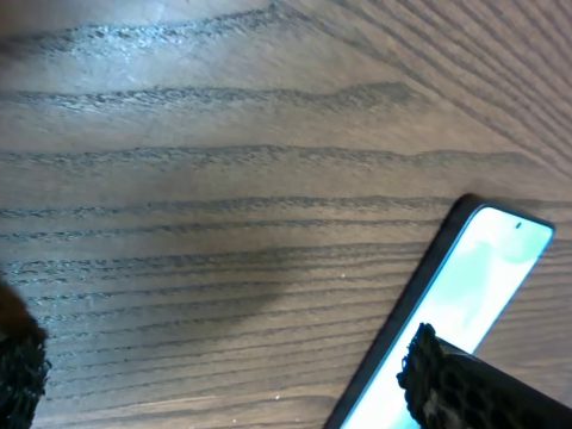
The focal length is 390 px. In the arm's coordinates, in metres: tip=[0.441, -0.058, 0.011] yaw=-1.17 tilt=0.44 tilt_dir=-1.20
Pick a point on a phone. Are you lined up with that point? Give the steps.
Phone: pixel (492, 240)
Where the gripper would land: (194, 300)
Error right in the image: about 0.129 m
Error up in the image: about -0.006 m, after correcting for the viewing angle (in raw pixels, the point is above the landing spot)
Image right, in the arm's axes = (cos(yaw), sin(yaw)) = (cos(-1.17), sin(-1.17)) = (0.390, -0.921)
Image up, in the arm's axes = (-sin(yaw), cos(yaw)) = (0.921, 0.390)
Move = error right * image right + error up * image up = 0.129 * (0.390, -0.921) + (-0.006) * (0.921, 0.390) = (0.045, -0.121) m
Target = tip + move = (0.441, -0.058) + (0.045, -0.121) = (0.486, -0.179) m
Distance to move = sqrt(0.045^2 + (-0.121)^2) = 0.129 m
Lined up (within 0.02 m)? 0.129 >= 0.02, so no
